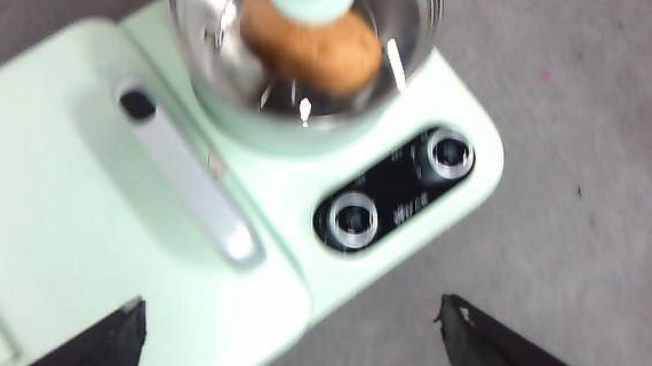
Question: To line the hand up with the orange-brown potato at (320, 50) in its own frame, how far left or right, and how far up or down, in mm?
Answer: right 14, up 41

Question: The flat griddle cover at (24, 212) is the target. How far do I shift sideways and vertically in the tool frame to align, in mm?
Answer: left 168, down 56

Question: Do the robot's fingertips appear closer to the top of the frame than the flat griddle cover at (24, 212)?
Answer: no

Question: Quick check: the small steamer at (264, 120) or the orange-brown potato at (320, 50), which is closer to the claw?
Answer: small steamer

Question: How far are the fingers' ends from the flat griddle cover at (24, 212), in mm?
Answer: 262

